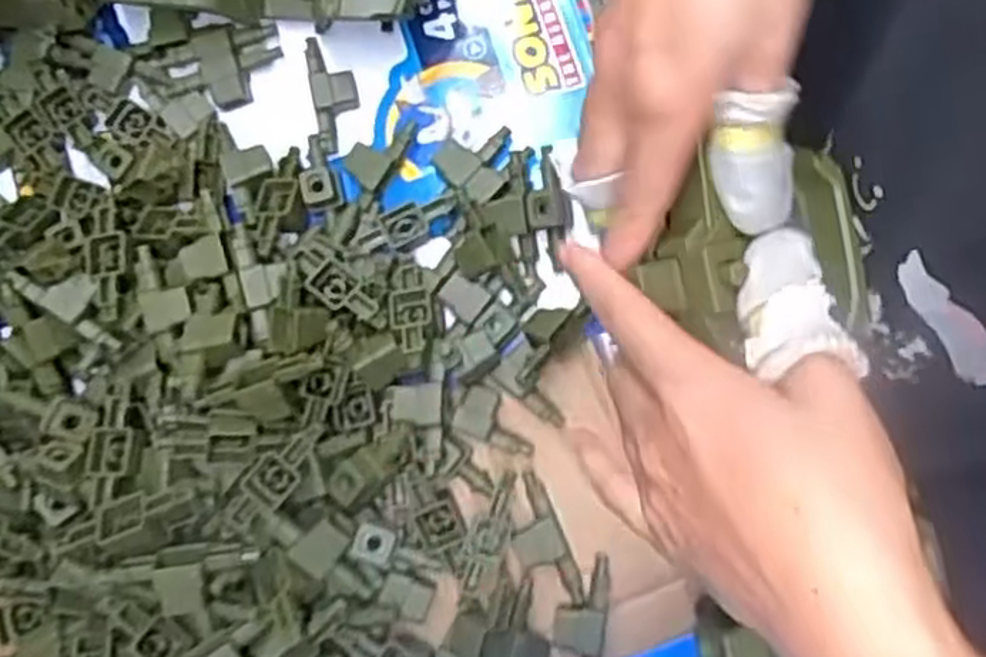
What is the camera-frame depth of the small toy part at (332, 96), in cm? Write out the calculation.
Edges: (315, 37), (325, 154)
Physical span parallel to the image plane ≈ 6.6 cm
Apparent span = √((325 - 315)² + (154 - 37)²) = 117 px
Focal length ≈ 950 px
Depth = focal length · physical span / apparent span = 950 · 6.6 / 117 = 53.6 cm
